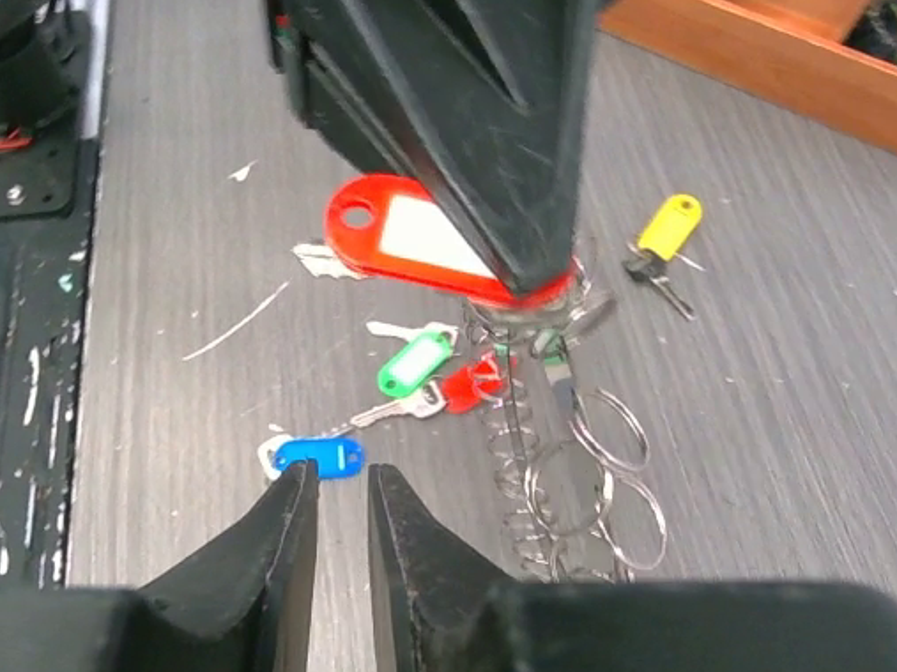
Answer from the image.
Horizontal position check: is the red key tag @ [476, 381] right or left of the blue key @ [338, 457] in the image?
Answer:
right
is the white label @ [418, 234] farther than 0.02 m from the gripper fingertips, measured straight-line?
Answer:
Yes
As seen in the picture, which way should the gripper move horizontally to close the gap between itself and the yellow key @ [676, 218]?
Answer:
right
